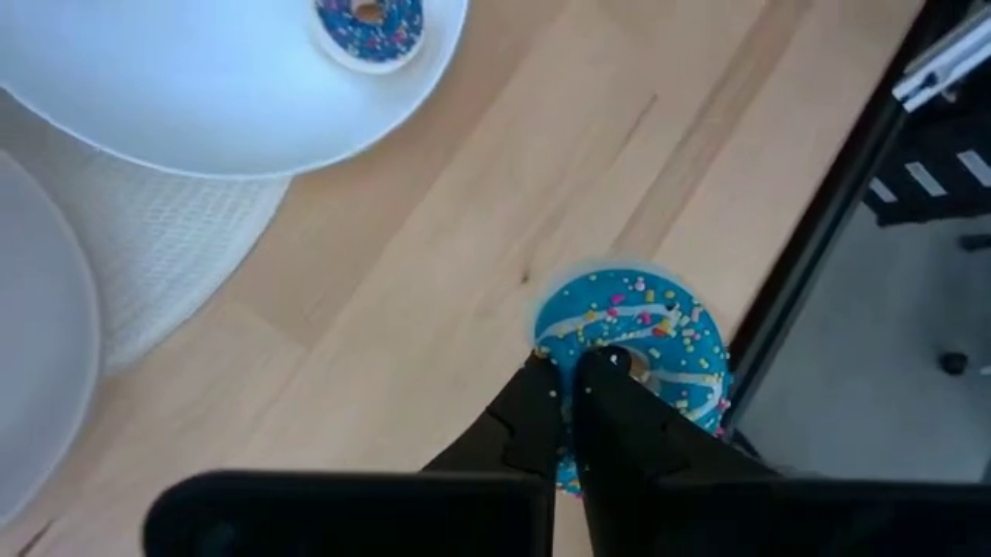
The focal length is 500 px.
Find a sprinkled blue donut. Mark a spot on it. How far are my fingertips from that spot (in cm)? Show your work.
Where the fingertips would meet: pixel (546, 371), depth ≈ 11.0 cm
Sprinkled blue donut: pixel (380, 41), depth ≈ 21.1 cm
Forward = object depth - fingertip depth = 21.1 - 11.0 = 10.1 cm
Right of the fingertips ≈ -6.1 cm
Down from the fingertips ≈ -12.2 cm
Total distance = sqrt(forward^2 + right^2 + down^2) = sqrt(10.1^2 + (-6.1)^2 + (-12.2)^2) = 17.0 cm
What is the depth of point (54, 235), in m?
0.186
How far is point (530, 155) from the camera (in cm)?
25.4
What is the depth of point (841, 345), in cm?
139.9
